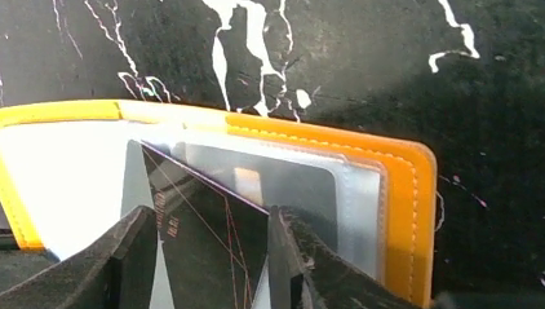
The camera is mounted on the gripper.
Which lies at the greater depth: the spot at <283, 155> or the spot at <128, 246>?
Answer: the spot at <283, 155>
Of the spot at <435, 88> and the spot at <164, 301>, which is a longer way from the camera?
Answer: the spot at <164, 301>
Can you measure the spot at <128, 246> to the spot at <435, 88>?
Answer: around 7.1 cm
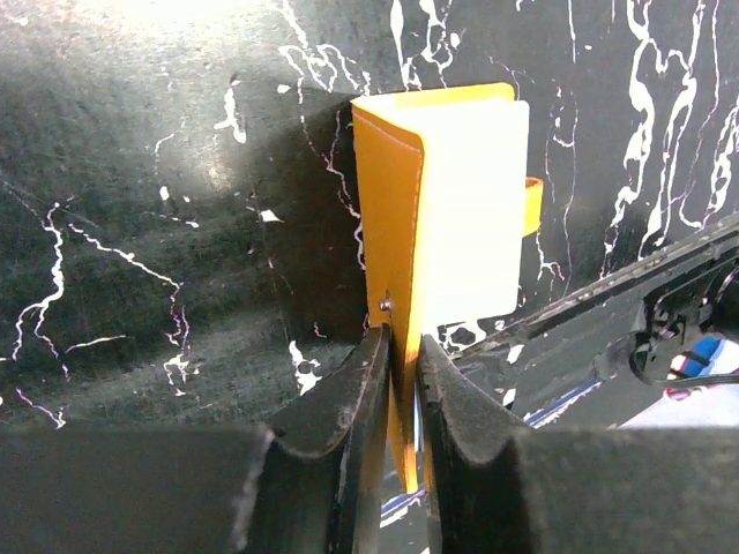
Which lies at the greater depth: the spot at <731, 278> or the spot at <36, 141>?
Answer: the spot at <731, 278>
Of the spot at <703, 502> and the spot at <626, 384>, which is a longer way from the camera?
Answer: the spot at <626, 384>
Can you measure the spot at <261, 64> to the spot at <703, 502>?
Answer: around 16.4 cm
